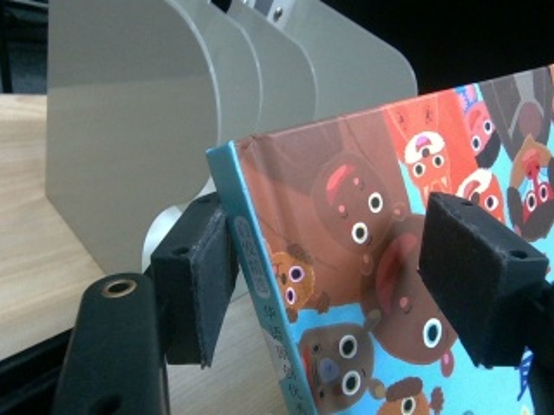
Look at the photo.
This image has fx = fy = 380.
Prompt: How far off is the point at (283, 40) from whoever took this picture in m?
Response: Maybe 0.244 metres.

Prompt: Answer this for the image: the point at (501, 303) closer to the camera than the point at (70, 137)?
Response: yep

Prompt: How far into the scene is the point at (528, 137), counting from the camera in m?
Response: Roughly 0.153 metres.

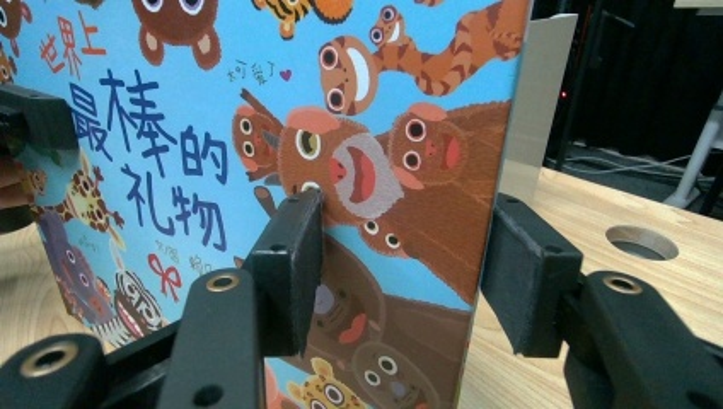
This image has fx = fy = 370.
Prompt: How far off is the point at (404, 132) from whoever took this picture in m?
Response: Maybe 0.081 metres.

Prompt: Answer this for the image: the point at (365, 317) closer to the camera than the point at (490, 79)?
Response: nope

Prompt: How far into the scene is the point at (294, 116), counting from the camera in m?
Response: Roughly 0.094 metres.

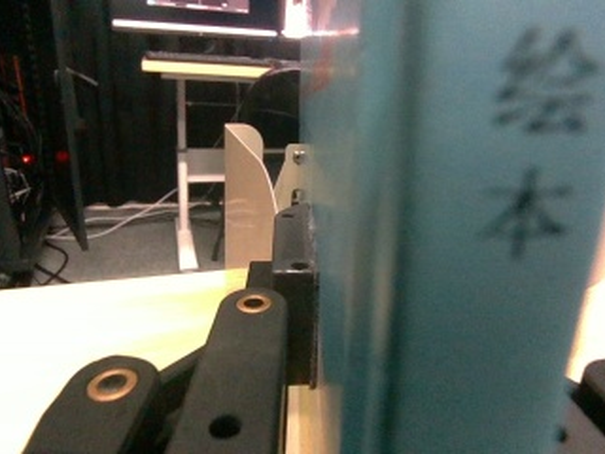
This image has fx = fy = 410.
Prompt: How far off is the point at (464, 377) from whoever took this picture in m?
Response: Maybe 0.046 metres.

Prompt: Answer this for the image: the point at (91, 322) closer to the camera than the point at (121, 72)?
Response: yep

Prompt: How far into the scene is the point at (121, 97), counting from the camera in m?
Response: Roughly 1.780 metres.

